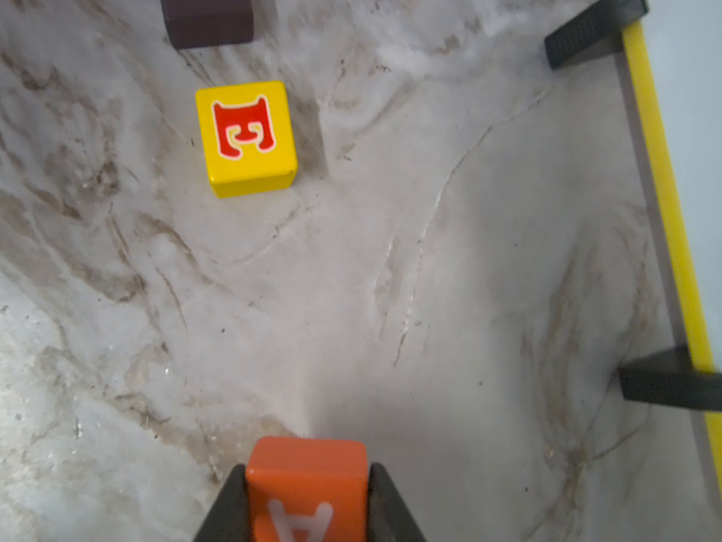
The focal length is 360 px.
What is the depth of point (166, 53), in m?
0.129
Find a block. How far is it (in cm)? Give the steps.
Position in the image: (243, 112)
Edge pixels: (203, 144), (291, 131)
Apparent size = √((291 − 203)² + (144 − 131)²) = 89 px
Physical size ≈ 2.8 cm
Distance = focal length × physical size ÷ apparent size = 360 × 2.8 ÷ 89 = 11.3 cm
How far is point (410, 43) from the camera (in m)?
0.145
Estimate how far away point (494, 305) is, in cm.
14.8
